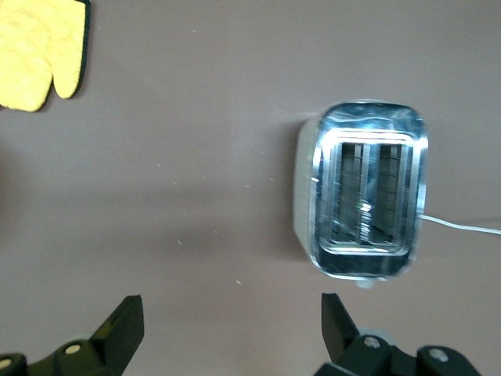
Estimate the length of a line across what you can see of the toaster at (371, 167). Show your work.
True span ≈ 24.1 cm
Opposite edges: (345, 102), (410, 263)
Span in the image = √((410 − 345)² + (263 − 102)²) = 174 px
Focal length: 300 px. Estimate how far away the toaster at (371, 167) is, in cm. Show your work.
Depth = focal length × true span ÷ span in the image = 300 × 24.1 ÷ 174 = 41.6 cm
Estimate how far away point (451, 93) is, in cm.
57.1
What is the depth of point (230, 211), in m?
0.60
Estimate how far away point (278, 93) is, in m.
0.57
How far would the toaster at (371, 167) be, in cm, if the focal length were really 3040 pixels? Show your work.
Depth = focal length × true span ÷ span in the image = 3040 × 24.1 ÷ 174 = 421.1 cm
